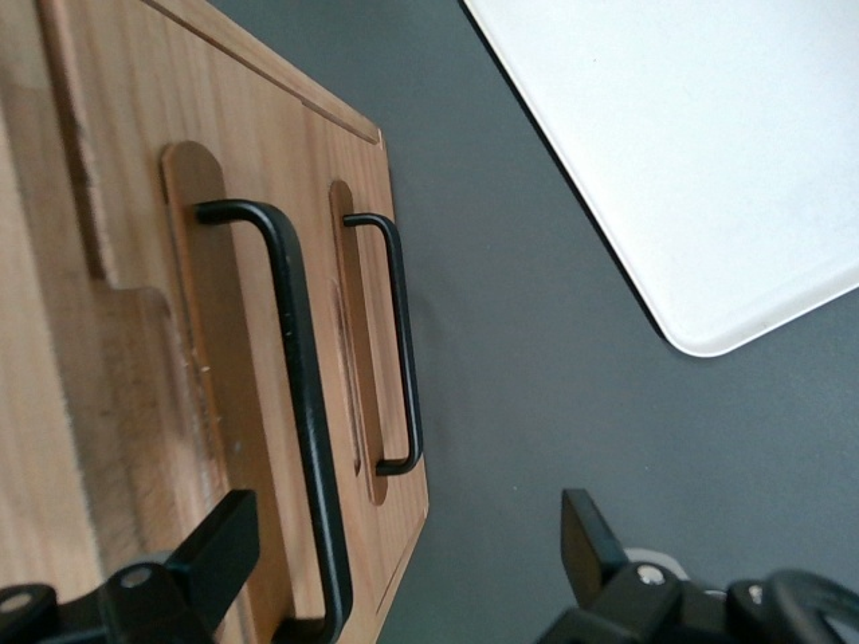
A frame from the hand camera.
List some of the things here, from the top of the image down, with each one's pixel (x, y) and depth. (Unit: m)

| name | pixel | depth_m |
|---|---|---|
| white tray | [714, 146] | 0.388 |
| wooden cabinet | [145, 380] | 0.154 |

